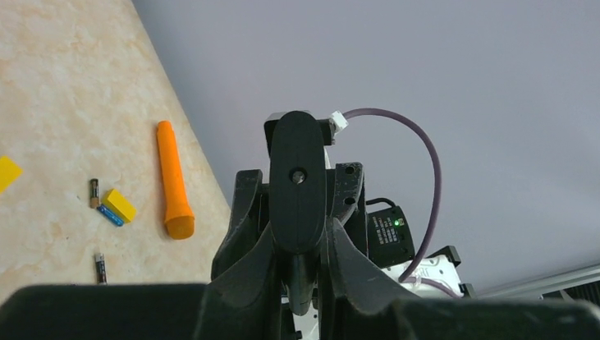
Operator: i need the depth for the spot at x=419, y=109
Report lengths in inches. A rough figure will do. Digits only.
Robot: 31
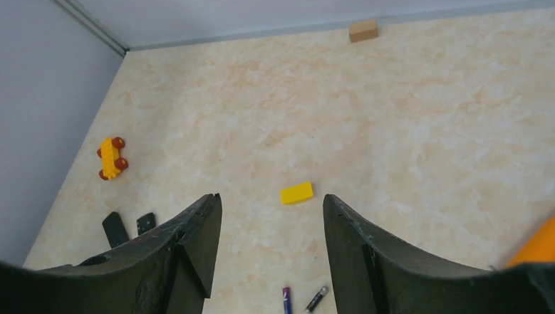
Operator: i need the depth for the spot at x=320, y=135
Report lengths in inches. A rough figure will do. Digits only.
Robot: 21
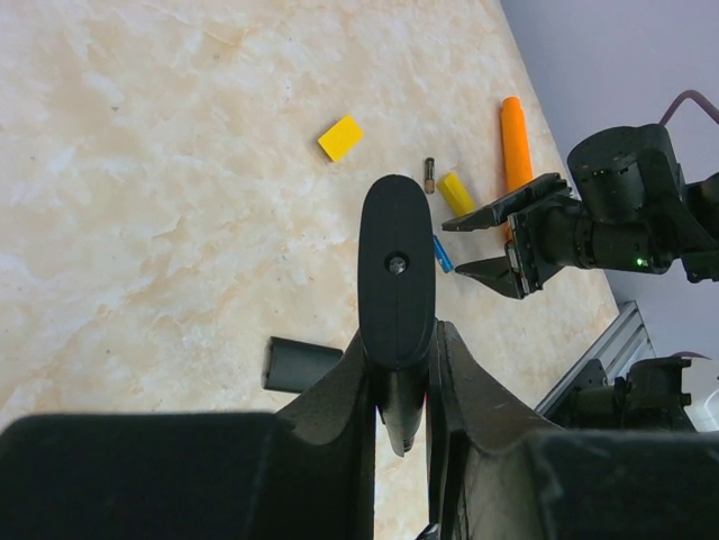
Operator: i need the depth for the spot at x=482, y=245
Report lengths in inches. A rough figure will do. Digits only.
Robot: 23
